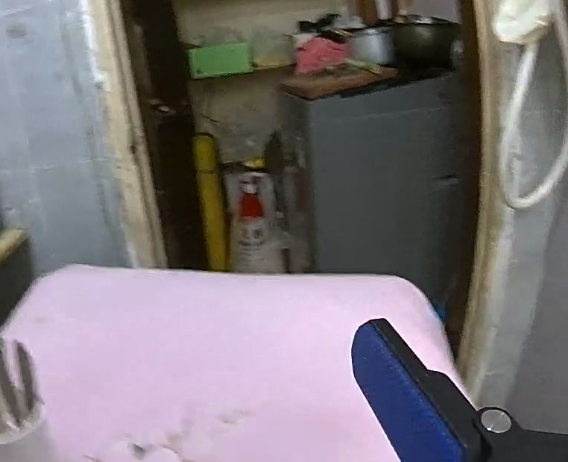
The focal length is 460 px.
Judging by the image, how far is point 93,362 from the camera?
0.423 meters

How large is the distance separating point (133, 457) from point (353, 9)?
1958 millimetres

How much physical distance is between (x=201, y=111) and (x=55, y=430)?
1832 mm

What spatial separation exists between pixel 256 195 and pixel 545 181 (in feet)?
3.963

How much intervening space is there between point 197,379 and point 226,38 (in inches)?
71.60

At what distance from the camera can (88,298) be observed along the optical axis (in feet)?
1.726

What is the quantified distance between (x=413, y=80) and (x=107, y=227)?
83.0cm

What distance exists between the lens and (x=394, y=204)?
123.2 cm

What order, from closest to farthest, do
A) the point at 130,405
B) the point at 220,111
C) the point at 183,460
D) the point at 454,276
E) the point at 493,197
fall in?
the point at 183,460
the point at 130,405
the point at 493,197
the point at 454,276
the point at 220,111

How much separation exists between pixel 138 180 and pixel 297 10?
144.8cm

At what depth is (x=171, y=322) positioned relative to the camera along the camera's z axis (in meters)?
0.491

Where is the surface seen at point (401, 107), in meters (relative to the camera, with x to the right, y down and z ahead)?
(0.315, -0.305, 1.133)

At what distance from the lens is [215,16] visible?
1.879 m

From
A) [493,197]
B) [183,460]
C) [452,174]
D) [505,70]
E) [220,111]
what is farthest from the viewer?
[220,111]

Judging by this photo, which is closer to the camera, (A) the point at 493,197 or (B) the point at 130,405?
(B) the point at 130,405

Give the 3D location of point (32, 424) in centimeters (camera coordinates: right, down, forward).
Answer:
(-12.3, 10.5, 19.9)

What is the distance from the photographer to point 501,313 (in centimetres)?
94.4

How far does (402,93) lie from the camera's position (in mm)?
1121

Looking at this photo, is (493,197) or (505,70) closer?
(505,70)

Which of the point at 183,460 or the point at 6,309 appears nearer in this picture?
the point at 183,460

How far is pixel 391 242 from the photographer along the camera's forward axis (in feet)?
4.195

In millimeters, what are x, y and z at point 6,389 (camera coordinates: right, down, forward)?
(-158, 100, 226)

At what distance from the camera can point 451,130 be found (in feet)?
3.870
